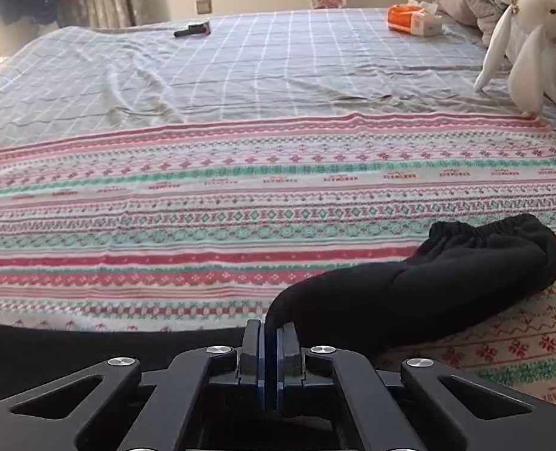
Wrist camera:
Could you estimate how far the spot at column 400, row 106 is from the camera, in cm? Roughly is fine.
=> Around 68 cm.
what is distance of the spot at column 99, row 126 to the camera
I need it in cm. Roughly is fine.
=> Around 71 cm.
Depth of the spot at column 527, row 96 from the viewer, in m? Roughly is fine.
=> Around 0.61 m.
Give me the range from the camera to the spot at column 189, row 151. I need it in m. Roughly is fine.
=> Around 0.60 m.
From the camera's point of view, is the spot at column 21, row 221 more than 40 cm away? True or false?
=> True.
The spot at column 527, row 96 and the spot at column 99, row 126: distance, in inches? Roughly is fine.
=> Around 28 in.
